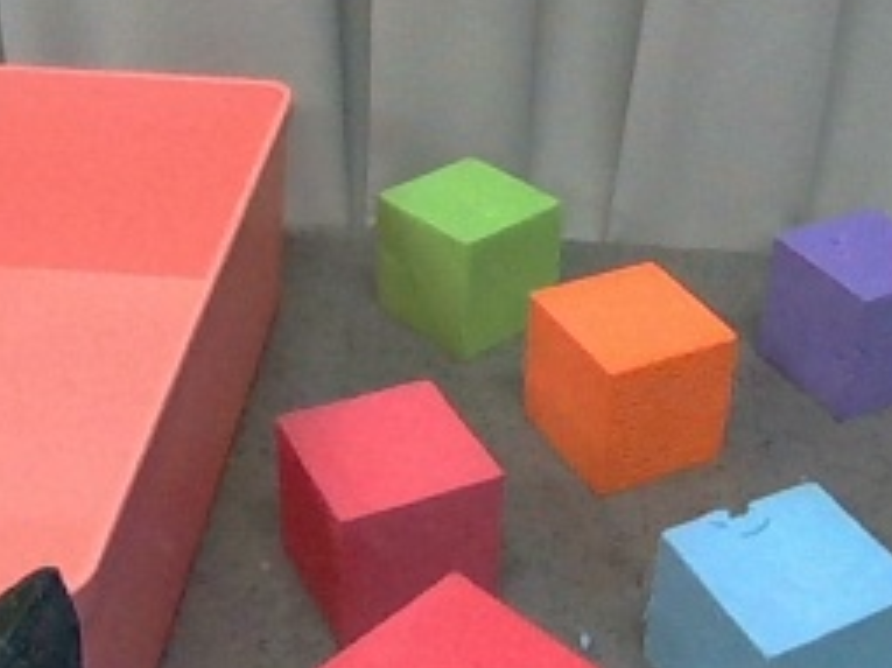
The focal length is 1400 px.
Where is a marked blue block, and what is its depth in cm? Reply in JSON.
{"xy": [785, 613], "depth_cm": 41.8}
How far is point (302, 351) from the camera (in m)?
0.628
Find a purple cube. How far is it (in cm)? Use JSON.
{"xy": [862, 299], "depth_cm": 57.2}
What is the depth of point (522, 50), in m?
0.670
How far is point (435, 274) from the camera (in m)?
0.617
